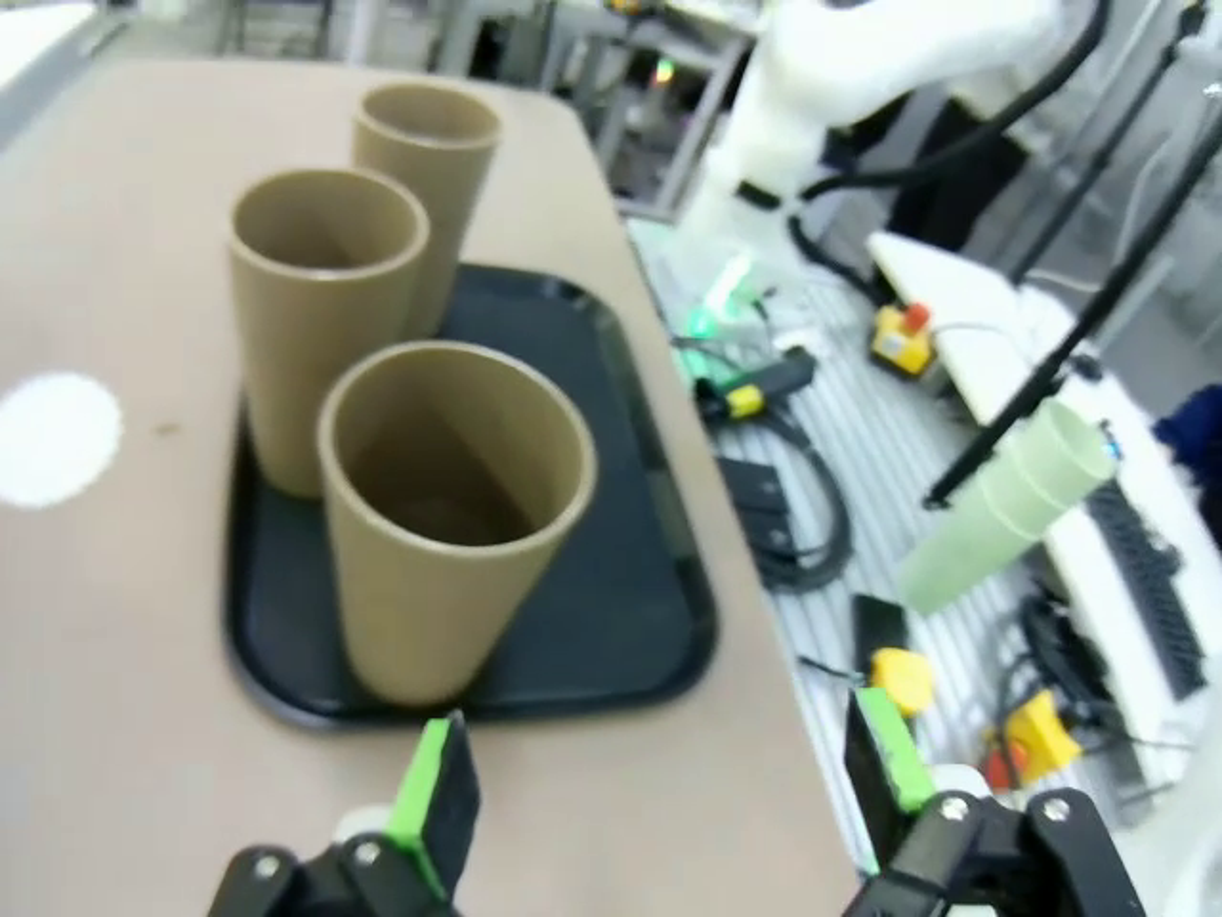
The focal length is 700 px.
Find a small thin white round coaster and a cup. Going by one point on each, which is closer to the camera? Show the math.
Small thin white round coaster: at (62, 419), depth ~ 32.1 cm
Cup: at (461, 467), depth ~ 28.8 cm
Compare the depths: 28.8 < 32.1
Closer to the camera: cup
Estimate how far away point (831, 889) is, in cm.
31.2
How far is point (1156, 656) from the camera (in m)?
0.685
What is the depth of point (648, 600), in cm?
39.3
